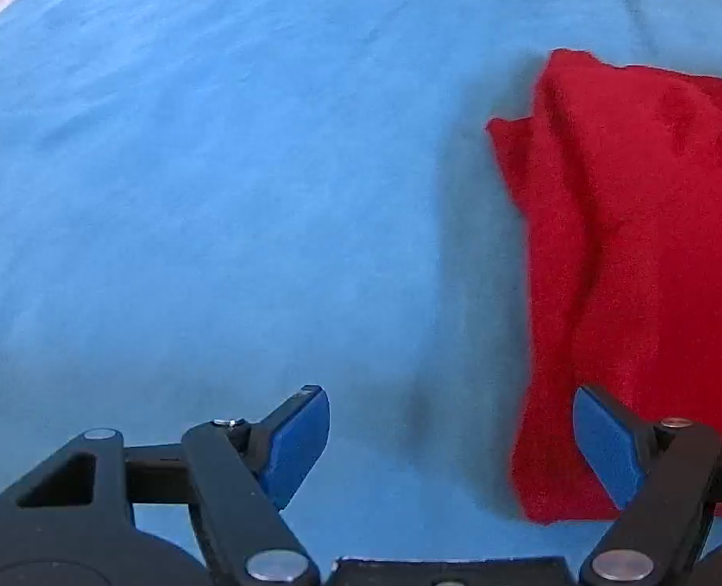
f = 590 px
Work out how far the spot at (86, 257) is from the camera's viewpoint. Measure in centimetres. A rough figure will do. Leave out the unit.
24
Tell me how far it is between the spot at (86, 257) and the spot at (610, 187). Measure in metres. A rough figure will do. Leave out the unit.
0.23
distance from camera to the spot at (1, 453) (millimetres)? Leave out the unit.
184
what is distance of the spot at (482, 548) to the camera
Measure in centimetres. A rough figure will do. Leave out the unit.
16
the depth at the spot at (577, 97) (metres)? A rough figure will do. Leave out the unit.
0.27
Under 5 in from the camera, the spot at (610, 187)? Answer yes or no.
No.
